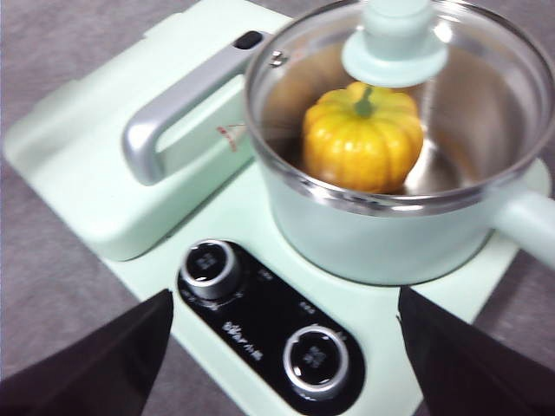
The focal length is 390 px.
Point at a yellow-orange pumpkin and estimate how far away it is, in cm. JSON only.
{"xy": [363, 137], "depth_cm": 24.2}
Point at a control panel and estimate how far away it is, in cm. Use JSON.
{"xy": [269, 334], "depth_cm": 22.8}
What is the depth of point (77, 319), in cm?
31.2
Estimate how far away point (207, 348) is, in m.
0.230
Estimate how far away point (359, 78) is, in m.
0.191
